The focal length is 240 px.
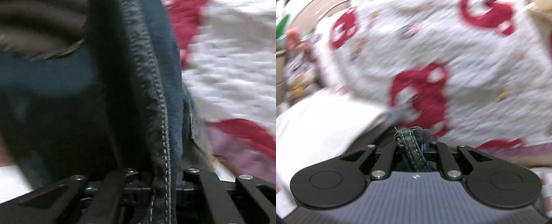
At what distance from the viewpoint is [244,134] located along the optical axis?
389 mm

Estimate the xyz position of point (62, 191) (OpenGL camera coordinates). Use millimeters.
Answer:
(-29, -30, -85)

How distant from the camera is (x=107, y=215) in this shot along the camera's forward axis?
0.219ft

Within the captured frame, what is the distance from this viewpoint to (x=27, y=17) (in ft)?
1.046

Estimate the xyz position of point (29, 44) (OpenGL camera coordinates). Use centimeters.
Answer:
(-18.0, 10.9, -35.7)

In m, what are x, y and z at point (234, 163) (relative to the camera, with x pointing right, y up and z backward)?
(0.171, -0.094, -0.402)

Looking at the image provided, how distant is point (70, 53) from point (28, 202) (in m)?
0.369

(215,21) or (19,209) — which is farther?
(215,21)

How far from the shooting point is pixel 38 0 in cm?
32.2

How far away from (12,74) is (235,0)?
39.7cm

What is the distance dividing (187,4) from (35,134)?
0.383 m

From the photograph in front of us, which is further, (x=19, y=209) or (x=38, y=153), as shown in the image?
(x=38, y=153)

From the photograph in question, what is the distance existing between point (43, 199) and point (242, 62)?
1.301 ft

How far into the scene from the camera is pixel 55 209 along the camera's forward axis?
0.068m

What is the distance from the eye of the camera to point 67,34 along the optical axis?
0.391 meters

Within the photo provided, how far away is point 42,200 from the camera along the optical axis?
0.077 m

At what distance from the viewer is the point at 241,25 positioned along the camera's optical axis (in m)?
0.384

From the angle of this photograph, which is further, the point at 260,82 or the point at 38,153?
the point at 260,82

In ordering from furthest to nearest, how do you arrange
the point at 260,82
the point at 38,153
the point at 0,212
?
the point at 260,82, the point at 38,153, the point at 0,212

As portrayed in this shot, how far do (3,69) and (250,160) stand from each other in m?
0.423

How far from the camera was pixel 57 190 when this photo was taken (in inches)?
3.31

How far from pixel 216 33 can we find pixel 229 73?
8.0 cm

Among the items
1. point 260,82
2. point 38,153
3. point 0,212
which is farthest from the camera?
point 260,82
